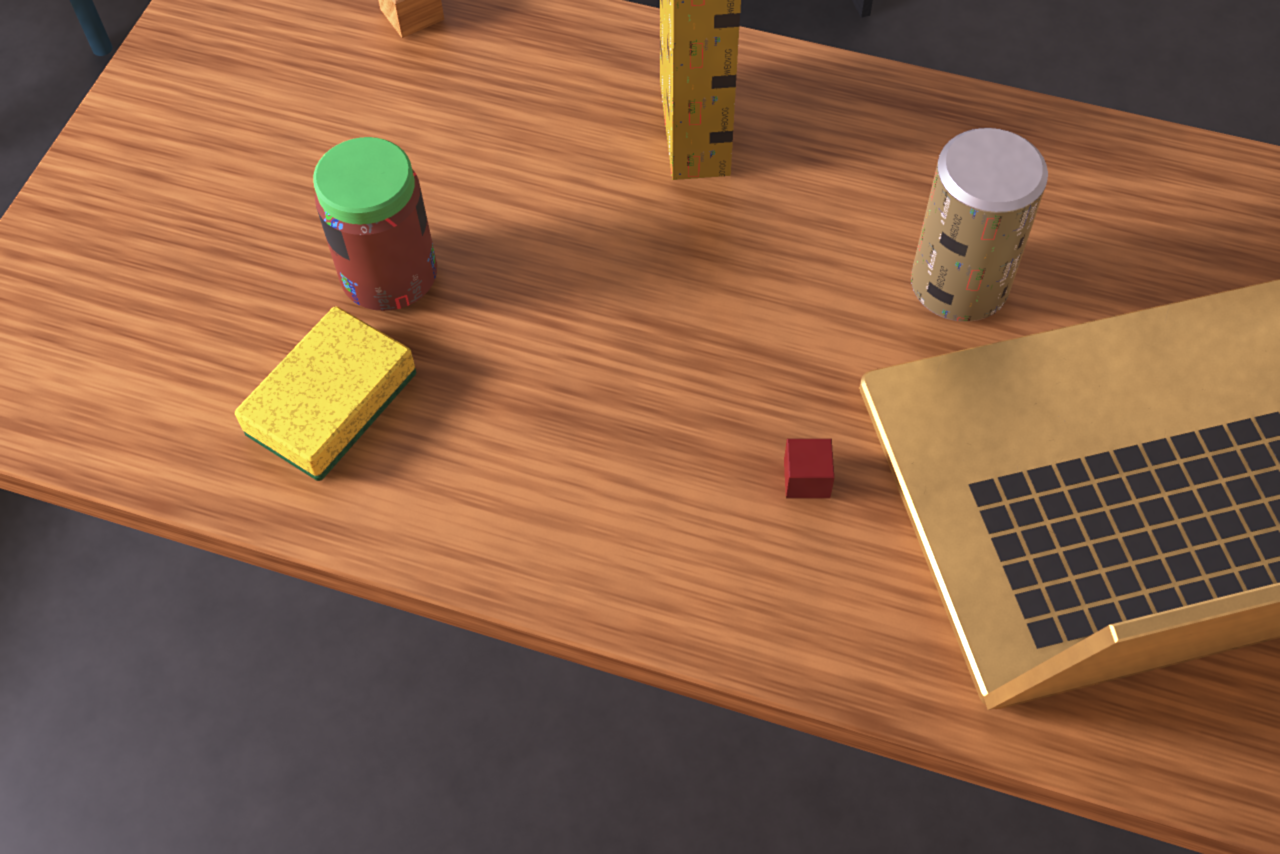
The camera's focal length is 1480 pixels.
**Question:** So how far away from us is the block at (808, 468) in this picture? No need to be exact.
**Answer:** 35 inches

**Question:** What's the straight distance from the block at (808, 468) over to the can at (977, 223)? No need to be exact.
**Answer:** 7 inches

**Question:** the camera and the jar at (375, 223) less than 55 inches apart?
**Answer:** yes

**Question:** Which is closer to where the photo was taken from, the can at (977, 223) or pixel (3, 682)?
**Answer:** the can at (977, 223)

**Question:** What is the Euclidean distance between the sponge at (326, 393) and the jar at (375, 223)? No need to be exact.
**Answer:** 4 inches

